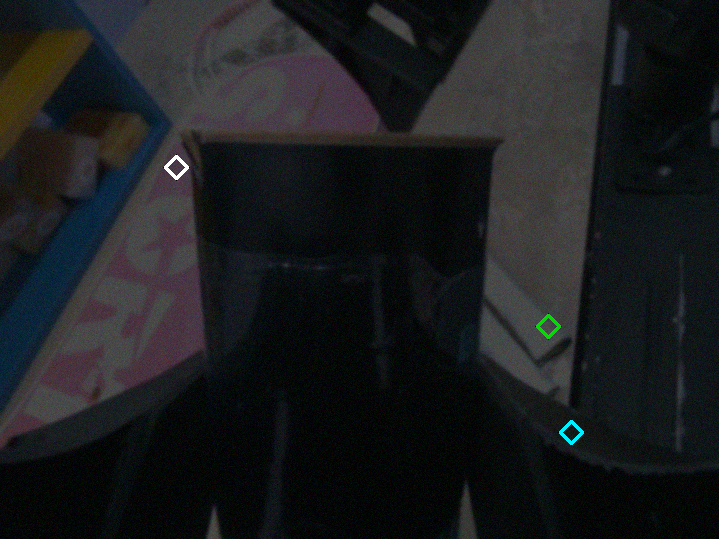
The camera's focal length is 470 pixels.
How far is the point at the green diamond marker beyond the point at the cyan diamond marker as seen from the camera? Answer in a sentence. The point at the green diamond marker is 255 mm farther back.
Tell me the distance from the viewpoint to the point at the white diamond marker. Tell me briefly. Somewhere near 515 mm.
